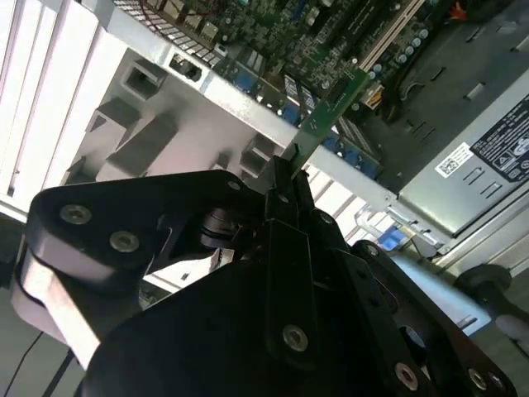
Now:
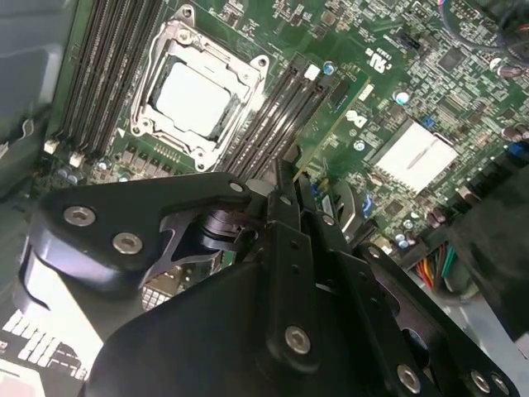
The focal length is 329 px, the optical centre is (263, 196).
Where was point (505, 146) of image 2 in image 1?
out of view
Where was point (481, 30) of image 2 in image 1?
out of view
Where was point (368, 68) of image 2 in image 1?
out of view
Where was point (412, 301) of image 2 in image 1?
on the gripper
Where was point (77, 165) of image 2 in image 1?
out of view
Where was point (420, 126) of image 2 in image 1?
out of view
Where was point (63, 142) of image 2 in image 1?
out of view
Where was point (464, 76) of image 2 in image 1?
out of view
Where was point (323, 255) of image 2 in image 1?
on the gripper
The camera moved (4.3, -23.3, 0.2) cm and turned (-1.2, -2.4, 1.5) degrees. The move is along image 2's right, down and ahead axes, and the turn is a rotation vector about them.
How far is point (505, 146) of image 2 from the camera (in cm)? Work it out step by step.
In image 1: out of view, so can't triangulate
Depth by eye ≈ 23.9 cm
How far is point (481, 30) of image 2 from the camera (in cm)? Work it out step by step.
In image 1: out of view, so can't triangulate
Depth by eye ≈ 20.0 cm
